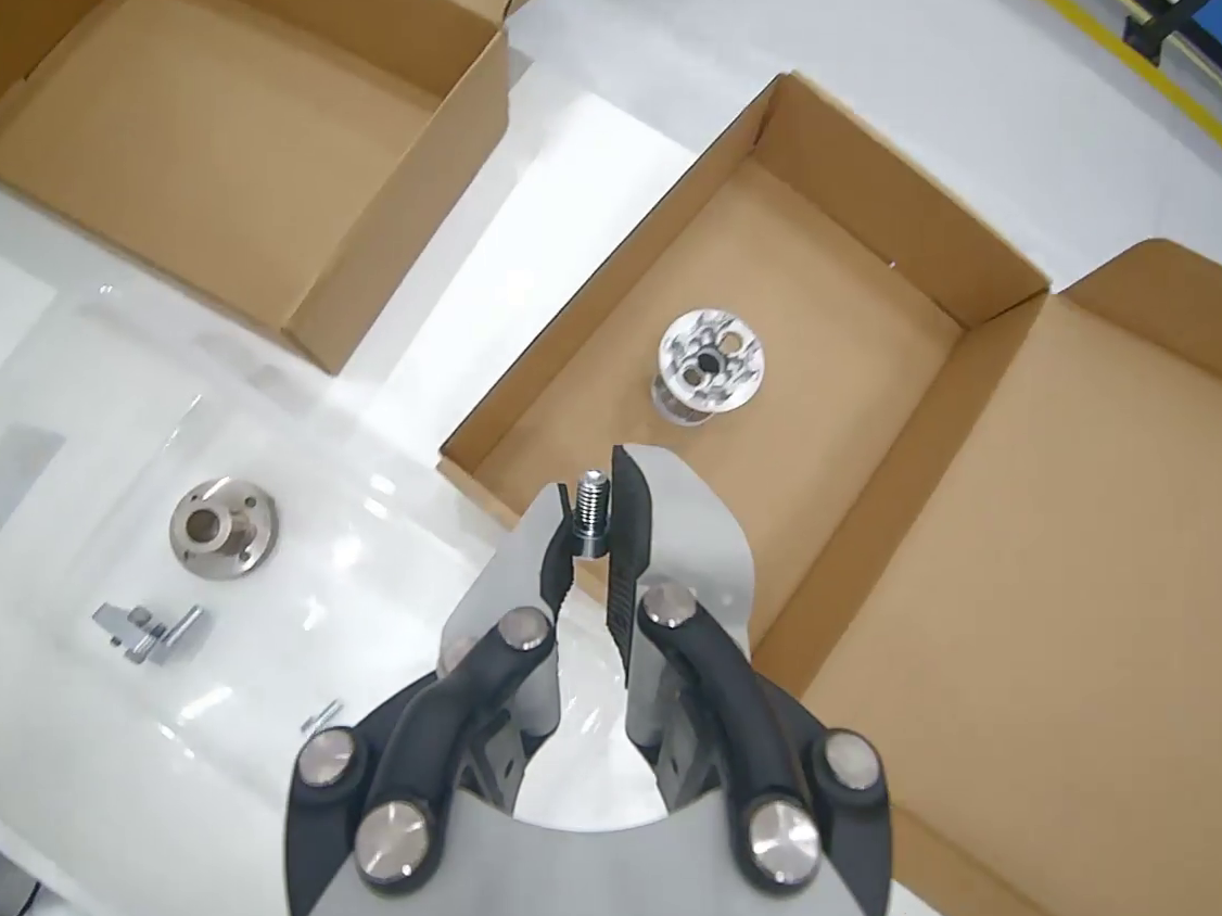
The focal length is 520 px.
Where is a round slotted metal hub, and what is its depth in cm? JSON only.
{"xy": [225, 519], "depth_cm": 26.8}
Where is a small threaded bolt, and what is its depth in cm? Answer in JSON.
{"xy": [592, 491], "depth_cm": 11.7}
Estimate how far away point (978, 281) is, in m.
0.330
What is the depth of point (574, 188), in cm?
34.9
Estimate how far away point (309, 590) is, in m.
0.290
